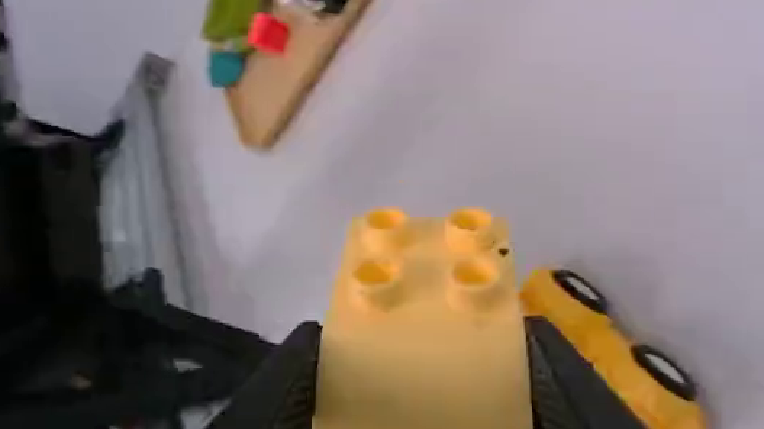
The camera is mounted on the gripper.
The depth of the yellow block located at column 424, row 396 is 8.0 cm.
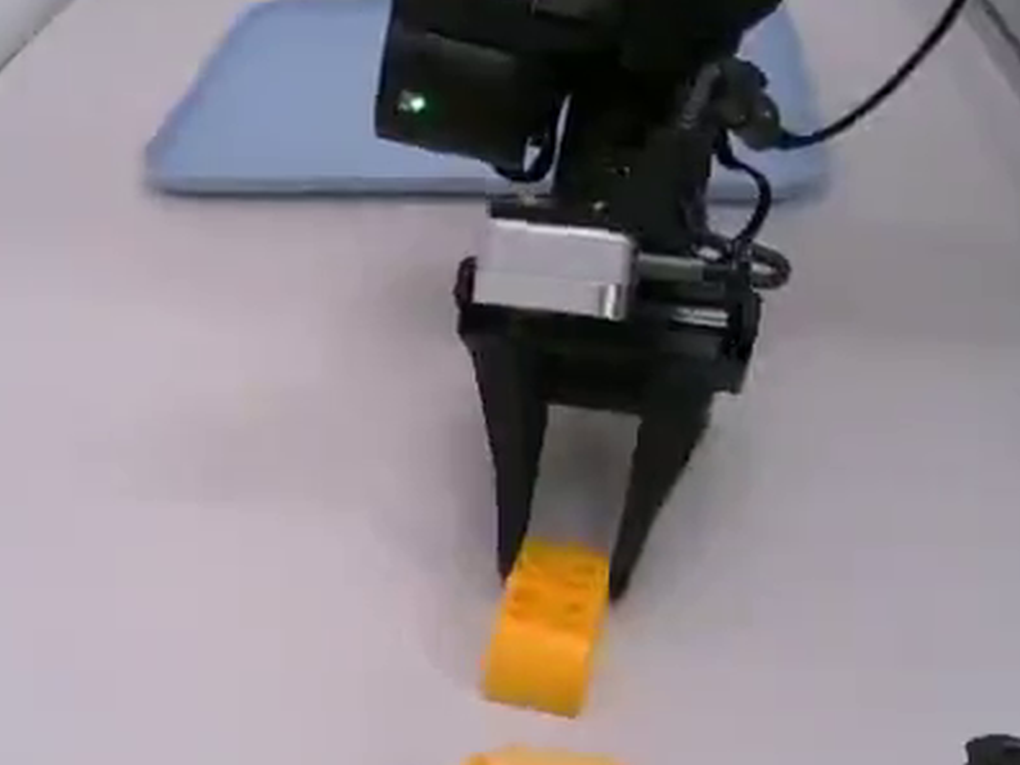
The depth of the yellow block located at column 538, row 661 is 30.8 cm.
